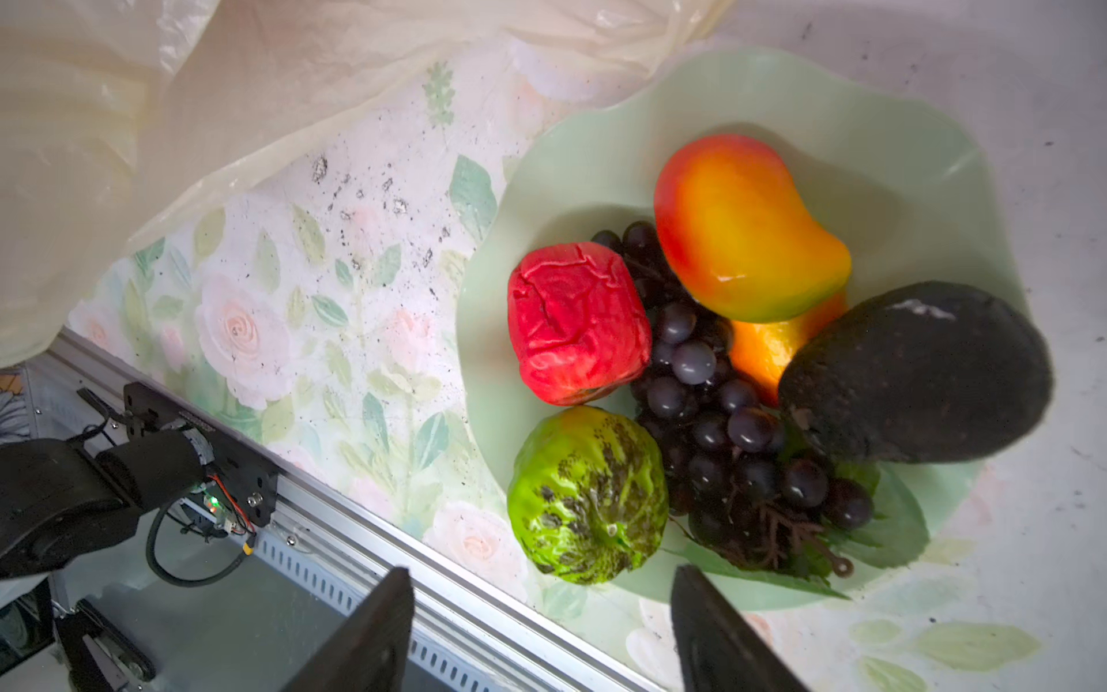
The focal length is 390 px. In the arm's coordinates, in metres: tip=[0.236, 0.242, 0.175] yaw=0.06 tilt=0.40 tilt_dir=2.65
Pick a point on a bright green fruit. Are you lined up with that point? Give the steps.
Bright green fruit: pixel (587, 497)
Where the gripper would land: (591, 466)
Error right in the image ≈ -0.001 m
Error up in the image ≈ -0.011 m
Image right, in the arm's axes = (cos(yaw), sin(yaw)) = (cos(0.06), sin(0.06)) = (0.998, 0.060)
Image up, in the arm's axes = (-sin(yaw), cos(yaw)) = (-0.060, 0.998)
Move = error right * image right + error up * image up = -0.001 * (0.998, 0.060) + (-0.011) * (-0.060, 0.998) = (0.000, -0.011) m
New position = tip + move = (0.236, 0.242) + (0.000, -0.011) = (0.236, 0.231) m
Length of the move = sqrt(0.000^2 + (-0.011)^2) = 0.011 m
Lined up (within 0.02 m)? 0.011 < 0.02, so yes
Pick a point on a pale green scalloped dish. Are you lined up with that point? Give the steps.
Pale green scalloped dish: pixel (598, 168)
Where the gripper would land: (591, 466)
Error right in the image ≈ -0.012 m
Error up in the image ≈ 0.109 m
Image right, in the arm's axes = (cos(yaw), sin(yaw)) = (cos(0.06), sin(0.06)) = (0.998, 0.060)
Image up, in the arm's axes = (-sin(yaw), cos(yaw)) = (-0.060, 0.998)
Move = error right * image right + error up * image up = -0.012 * (0.998, 0.060) + 0.109 * (-0.060, 0.998) = (-0.019, 0.108) m
New position = tip + move = (0.236, 0.242) + (-0.019, 0.108) = (0.217, 0.350) m
Length of the move = sqrt((-0.019)^2 + 0.108^2) = 0.110 m
Lined up (within 0.02 m)? 0.110 >= 0.02, so no
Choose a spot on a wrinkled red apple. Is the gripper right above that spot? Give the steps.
Wrinkled red apple: pixel (578, 323)
Where the gripper would land: (591, 466)
Error right in the image ≈ -0.011 m
Error up in the image ≈ 0.048 m
Image right, in the arm's axes = (cos(yaw), sin(yaw)) = (cos(0.06), sin(0.06)) = (0.998, 0.060)
Image up, in the arm's axes = (-sin(yaw), cos(yaw)) = (-0.060, 0.998)
Move = error right * image right + error up * image up = -0.011 * (0.998, 0.060) + 0.048 * (-0.060, 0.998) = (-0.014, 0.047) m
New position = tip + move = (0.236, 0.242) + (-0.014, 0.047) = (0.222, 0.289) m
Length of the move = sqrt((-0.014)^2 + 0.047^2) = 0.049 m
Lined up (within 0.02 m)? 0.049 >= 0.02, so no
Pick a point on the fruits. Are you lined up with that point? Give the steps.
Fruits: pixel (707, 359)
Where the gripper would land: (591, 466)
Error right in the image ≈ 0.040 m
Error up in the image ≈ 0.032 m
Image right, in the arm's axes = (cos(yaw), sin(yaw)) = (cos(0.06), sin(0.06)) = (0.998, 0.060)
Image up, in the arm's axes = (-sin(yaw), cos(yaw)) = (-0.060, 0.998)
Move = error right * image right + error up * image up = 0.040 * (0.998, 0.060) + 0.032 * (-0.060, 0.998) = (0.038, 0.034) m
New position = tip + move = (0.236, 0.242) + (0.038, 0.034) = (0.274, 0.276) m
Length of the move = sqrt(0.038^2 + 0.034^2) = 0.051 m
Lined up (within 0.02 m)? 0.051 >= 0.02, so no
